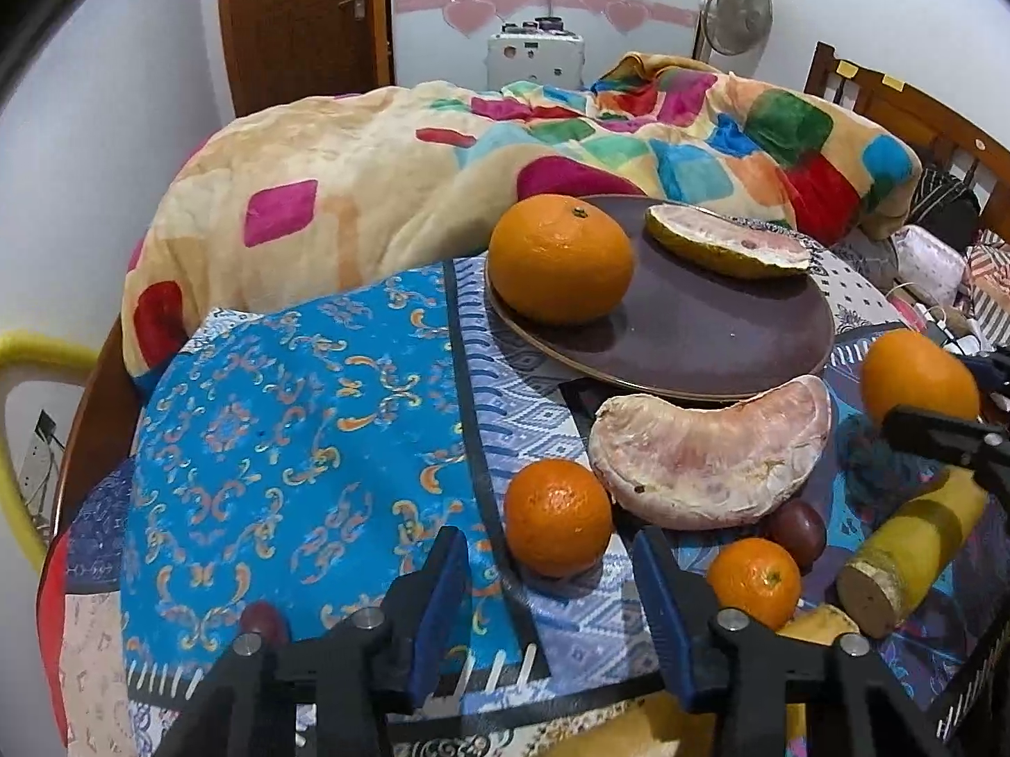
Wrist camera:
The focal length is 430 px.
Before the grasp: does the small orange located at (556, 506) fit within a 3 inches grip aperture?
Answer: yes
